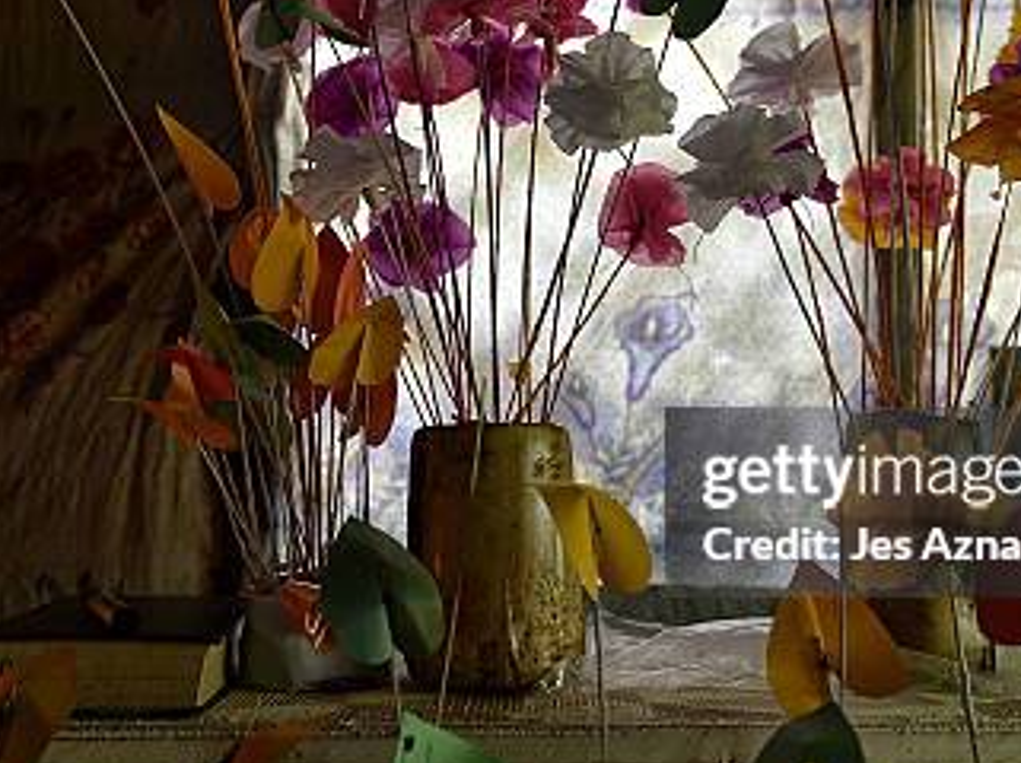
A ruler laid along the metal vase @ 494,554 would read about 0.19 m.
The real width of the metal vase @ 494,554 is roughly 0.10 m.
